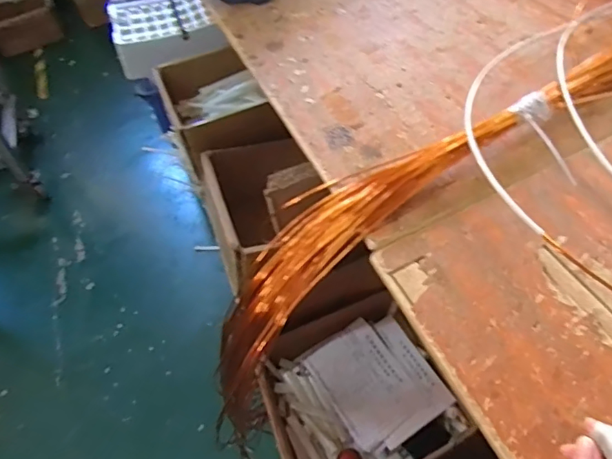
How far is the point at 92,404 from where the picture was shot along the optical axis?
1.34m

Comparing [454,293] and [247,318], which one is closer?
[454,293]

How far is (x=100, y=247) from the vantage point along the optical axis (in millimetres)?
1634

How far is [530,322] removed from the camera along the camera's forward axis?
480 millimetres

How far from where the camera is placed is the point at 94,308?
1.50m

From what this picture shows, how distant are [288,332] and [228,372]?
12.62 inches

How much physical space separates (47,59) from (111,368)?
1496 mm

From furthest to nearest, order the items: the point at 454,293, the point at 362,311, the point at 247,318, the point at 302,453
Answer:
the point at 362,311 → the point at 302,453 → the point at 247,318 → the point at 454,293

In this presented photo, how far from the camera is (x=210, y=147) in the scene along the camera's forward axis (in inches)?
42.83

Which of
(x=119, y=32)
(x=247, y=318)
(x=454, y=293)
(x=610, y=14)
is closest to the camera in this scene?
(x=454, y=293)

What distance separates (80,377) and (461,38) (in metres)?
1.22

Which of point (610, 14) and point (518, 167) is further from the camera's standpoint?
point (610, 14)

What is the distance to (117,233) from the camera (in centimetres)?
164.9

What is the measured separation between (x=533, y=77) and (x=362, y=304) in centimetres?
52.4

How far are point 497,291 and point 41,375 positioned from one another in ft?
4.19

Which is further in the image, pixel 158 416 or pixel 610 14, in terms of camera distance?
pixel 158 416

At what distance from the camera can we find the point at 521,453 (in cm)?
41.8

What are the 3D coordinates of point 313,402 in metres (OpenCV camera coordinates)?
(0.019, 0.312, 0.961)

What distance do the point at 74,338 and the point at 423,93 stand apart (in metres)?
1.17

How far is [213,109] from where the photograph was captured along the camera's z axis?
121.7 centimetres

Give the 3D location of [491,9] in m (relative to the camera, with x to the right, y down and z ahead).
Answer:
(0.332, -0.392, 0.854)

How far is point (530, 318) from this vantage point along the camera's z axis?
19.01 inches

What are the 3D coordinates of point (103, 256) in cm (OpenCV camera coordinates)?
(-59.5, 7.3, 161.8)
